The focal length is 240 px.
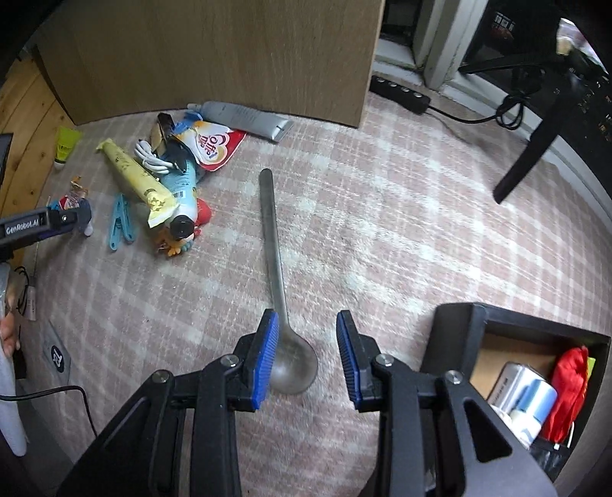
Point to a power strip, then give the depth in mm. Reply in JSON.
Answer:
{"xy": [400, 94], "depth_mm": 177}

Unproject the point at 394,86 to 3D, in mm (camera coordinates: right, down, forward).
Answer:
(87, -165, 177)

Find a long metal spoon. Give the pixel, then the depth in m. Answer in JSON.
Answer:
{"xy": [277, 275], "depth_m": 0.159}

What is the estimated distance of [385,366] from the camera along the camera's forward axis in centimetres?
7.3

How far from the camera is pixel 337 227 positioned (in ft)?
0.539

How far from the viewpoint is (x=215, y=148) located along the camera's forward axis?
0.181 metres

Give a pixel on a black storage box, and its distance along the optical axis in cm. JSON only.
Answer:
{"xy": [474, 337], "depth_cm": 9.9}

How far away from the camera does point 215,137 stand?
18.4 cm

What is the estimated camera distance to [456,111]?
184mm

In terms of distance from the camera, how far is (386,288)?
15.3 centimetres

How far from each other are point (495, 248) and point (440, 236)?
6.0 cm

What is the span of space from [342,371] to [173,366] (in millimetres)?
129

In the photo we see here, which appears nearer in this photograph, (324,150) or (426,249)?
(426,249)

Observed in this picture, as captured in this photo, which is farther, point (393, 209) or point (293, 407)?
point (393, 209)

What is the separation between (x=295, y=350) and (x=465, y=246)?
5.89 inches

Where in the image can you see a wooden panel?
(230, 54)

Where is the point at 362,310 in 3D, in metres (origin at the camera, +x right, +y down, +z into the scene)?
(0.037, 0.037, 0.149)

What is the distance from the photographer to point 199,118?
186 millimetres

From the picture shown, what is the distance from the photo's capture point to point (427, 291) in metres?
0.151

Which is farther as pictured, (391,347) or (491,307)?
(391,347)

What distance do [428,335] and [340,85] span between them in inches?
7.81
